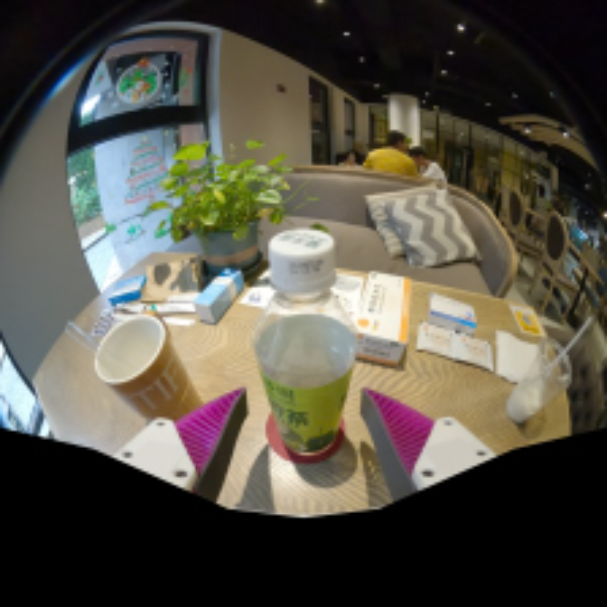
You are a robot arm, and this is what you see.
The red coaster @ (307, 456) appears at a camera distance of 21.3 centimetres.
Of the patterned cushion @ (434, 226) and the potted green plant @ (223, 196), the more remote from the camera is the patterned cushion.
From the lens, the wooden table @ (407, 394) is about 26.9 centimetres away.
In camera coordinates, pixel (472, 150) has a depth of 365.8 centimetres.
